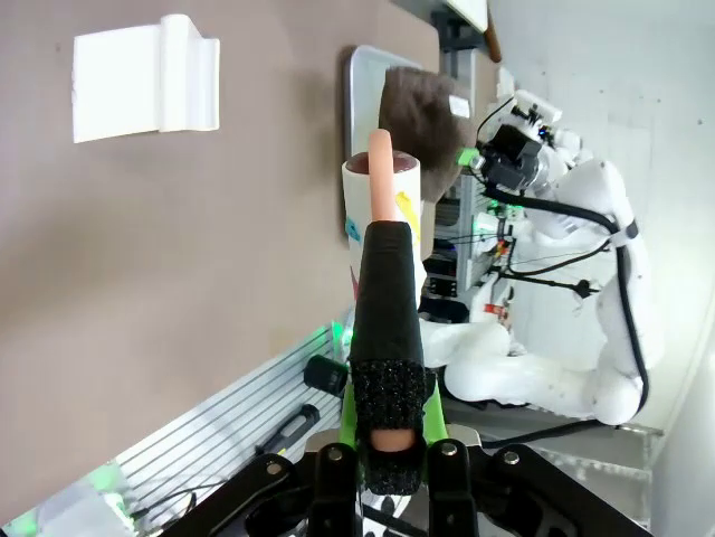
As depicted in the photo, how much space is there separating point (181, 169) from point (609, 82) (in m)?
3.558

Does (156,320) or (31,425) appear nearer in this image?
(31,425)

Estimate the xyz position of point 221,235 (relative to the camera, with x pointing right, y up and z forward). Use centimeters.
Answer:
(-16.6, 4.7, 47.4)

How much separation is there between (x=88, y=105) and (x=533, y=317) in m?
3.909

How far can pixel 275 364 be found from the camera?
816 millimetres

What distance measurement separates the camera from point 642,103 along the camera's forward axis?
2566mm

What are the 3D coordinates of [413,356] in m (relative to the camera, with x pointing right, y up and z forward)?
(0.014, -0.021, 0.102)

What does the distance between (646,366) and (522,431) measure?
342.0 cm

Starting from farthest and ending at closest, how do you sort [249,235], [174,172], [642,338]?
[642,338], [249,235], [174,172]

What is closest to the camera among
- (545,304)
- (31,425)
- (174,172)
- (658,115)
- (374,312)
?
(374,312)

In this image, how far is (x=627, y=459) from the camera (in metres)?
2.981

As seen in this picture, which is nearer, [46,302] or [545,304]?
[46,302]

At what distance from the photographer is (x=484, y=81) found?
5.906 ft

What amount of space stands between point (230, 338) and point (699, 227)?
3.717 metres

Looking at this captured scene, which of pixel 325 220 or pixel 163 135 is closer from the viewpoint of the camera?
pixel 163 135

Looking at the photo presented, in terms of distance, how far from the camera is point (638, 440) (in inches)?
124.41

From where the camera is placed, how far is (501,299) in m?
2.533

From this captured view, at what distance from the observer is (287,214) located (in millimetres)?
570

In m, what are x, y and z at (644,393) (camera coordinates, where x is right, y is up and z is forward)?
(0.576, -0.240, 0.652)

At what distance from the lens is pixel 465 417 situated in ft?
12.476

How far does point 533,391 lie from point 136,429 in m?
0.759

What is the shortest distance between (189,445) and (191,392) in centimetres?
24.7

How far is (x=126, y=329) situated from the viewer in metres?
0.378
